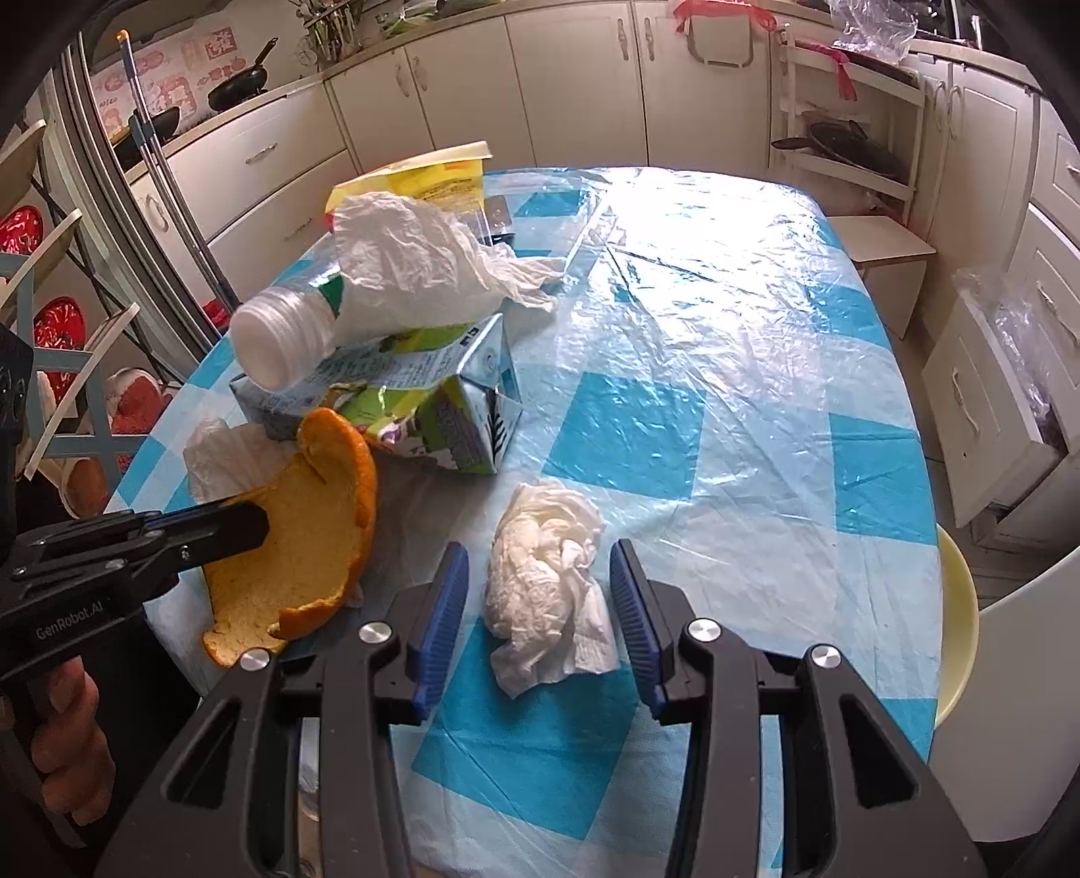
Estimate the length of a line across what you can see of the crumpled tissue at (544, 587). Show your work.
Physical span ≈ 3.1 cm
Edge pixels: (486, 594), (595, 582)
Span in pixels = √((595 − 486)² + (594 − 582)²) = 110 px
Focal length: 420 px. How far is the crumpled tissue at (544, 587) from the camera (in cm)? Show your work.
Distance from the camera = focal length × physical span ÷ span in pixels = 420 × 3.1 ÷ 110 = 11.8 cm
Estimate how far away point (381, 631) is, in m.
0.077
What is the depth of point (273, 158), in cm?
89.4
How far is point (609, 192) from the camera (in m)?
0.304
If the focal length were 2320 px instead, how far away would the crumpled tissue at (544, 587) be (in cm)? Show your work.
Distance from the camera = focal length × physical span ÷ span in pixels = 2320 × 3.1 ÷ 110 = 65.4 cm
